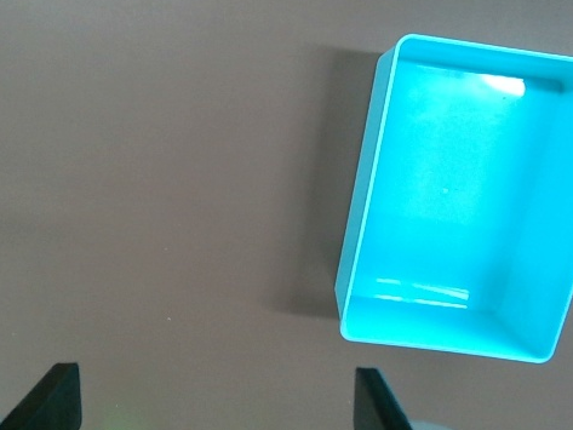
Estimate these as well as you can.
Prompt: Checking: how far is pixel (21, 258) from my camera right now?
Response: 22.6 inches

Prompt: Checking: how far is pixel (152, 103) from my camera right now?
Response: 21.1 inches

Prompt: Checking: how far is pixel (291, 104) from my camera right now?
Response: 21.6 inches

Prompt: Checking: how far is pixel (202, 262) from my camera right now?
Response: 23.2 inches

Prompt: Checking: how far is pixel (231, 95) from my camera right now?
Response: 21.3 inches

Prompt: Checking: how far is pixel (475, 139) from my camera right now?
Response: 22.4 inches

